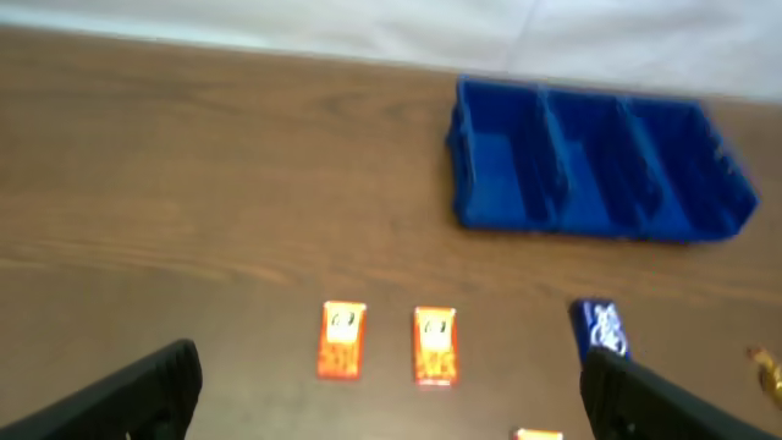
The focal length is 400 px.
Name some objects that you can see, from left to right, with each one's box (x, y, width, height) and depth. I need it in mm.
orange snack packet: [318, 301, 49, 78]; 352 mm
orange snack packet: [413, 307, 45, 79]; 356 mm
blue plastic tray: [447, 77, 311, 165]; 444 mm
dark blue packet: [569, 298, 61, 65]; 363 mm

